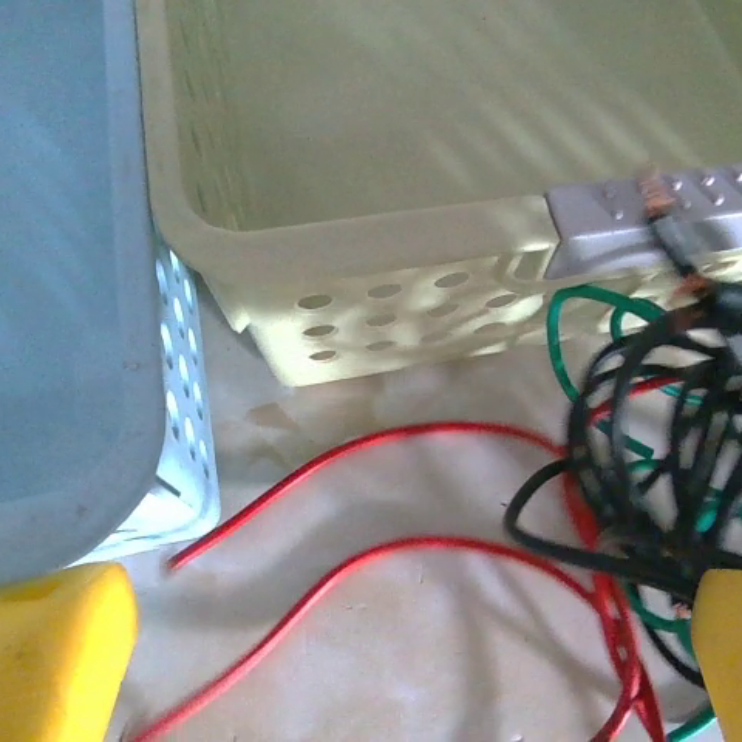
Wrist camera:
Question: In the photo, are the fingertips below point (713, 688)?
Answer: no

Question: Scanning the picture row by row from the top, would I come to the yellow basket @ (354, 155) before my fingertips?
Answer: yes

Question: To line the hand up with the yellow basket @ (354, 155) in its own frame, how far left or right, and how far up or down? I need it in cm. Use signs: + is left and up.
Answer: [2.0, 4.9]

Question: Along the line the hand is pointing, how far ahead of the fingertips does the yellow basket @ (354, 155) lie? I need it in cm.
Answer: 14.7

